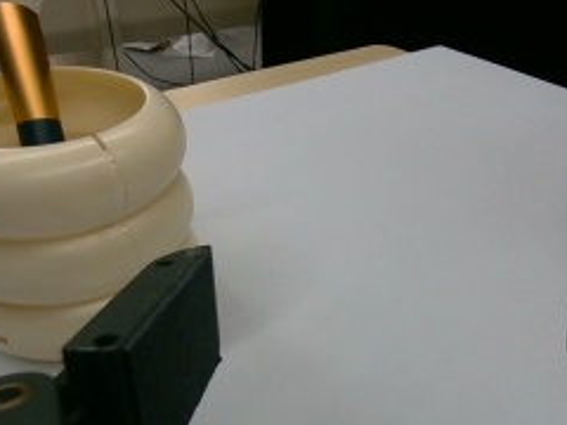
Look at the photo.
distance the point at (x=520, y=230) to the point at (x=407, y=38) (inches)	41.4
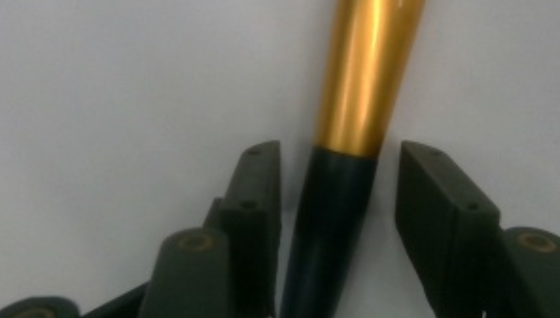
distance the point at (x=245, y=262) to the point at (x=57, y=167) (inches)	3.0
